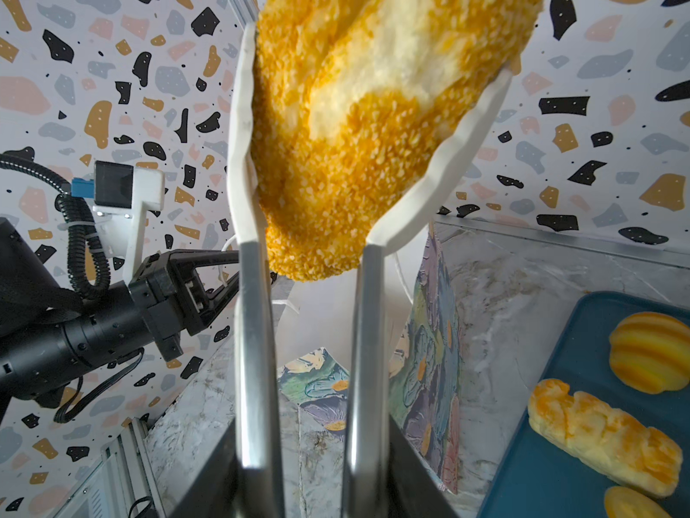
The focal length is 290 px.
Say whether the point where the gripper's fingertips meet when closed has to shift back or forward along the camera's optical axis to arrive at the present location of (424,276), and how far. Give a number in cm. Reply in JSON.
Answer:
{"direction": "forward", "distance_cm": 14.5}

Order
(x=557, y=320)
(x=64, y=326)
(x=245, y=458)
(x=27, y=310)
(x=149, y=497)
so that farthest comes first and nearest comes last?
(x=149, y=497) → (x=557, y=320) → (x=64, y=326) → (x=27, y=310) → (x=245, y=458)

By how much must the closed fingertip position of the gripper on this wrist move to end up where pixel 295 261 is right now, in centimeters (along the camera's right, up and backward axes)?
(-0.9, 4.9, -2.6)

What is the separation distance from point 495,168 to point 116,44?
2.279 feet

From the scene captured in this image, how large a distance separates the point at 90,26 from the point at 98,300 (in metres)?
0.504

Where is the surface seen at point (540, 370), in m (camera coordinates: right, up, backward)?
(0.252, -0.136, -0.411)

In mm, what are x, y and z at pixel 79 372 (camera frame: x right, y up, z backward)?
(-211, -84, -208)

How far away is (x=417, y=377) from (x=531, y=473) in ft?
0.750

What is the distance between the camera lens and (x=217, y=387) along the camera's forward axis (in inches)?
23.01

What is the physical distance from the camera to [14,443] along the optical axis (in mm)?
470

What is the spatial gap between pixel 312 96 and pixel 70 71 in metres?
0.605

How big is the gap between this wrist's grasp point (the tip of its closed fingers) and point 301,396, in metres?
0.174

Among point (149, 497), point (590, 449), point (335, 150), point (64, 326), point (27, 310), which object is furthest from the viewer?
point (149, 497)

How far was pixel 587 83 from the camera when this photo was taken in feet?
1.293

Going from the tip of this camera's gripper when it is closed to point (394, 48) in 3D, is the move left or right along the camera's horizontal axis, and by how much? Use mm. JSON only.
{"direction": "right", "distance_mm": 26}

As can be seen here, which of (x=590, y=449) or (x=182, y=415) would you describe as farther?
(x=182, y=415)

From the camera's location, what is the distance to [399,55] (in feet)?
0.292

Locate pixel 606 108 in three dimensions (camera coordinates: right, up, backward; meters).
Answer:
(0.323, 0.176, -0.401)

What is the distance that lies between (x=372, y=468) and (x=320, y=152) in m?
0.086

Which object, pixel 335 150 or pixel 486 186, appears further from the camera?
pixel 486 186

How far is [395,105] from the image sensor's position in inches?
3.62

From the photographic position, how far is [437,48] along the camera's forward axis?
8.9 centimetres

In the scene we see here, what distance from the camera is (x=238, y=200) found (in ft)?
0.287

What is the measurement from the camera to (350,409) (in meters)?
0.071

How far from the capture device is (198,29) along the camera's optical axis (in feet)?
1.778

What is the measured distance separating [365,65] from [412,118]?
0.021 metres
